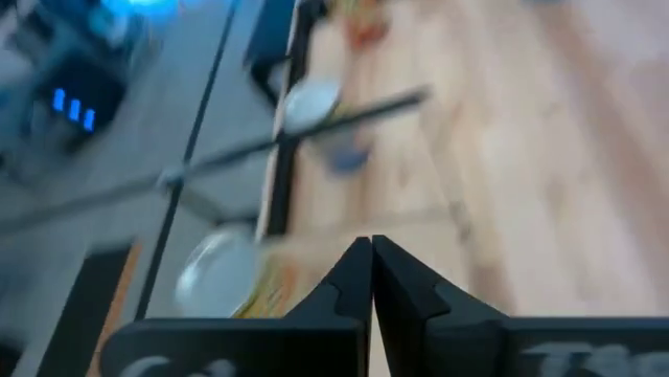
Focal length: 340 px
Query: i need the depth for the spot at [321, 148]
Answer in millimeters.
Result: Approximately 373 mm
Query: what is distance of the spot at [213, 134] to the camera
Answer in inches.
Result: Approximately 80.4 in
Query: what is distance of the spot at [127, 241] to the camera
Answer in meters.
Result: Approximately 1.862 m
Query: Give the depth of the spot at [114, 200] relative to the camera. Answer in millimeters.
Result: Approximately 2136 mm
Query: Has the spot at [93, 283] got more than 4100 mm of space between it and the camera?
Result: Nope
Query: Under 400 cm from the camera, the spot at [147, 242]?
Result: Yep
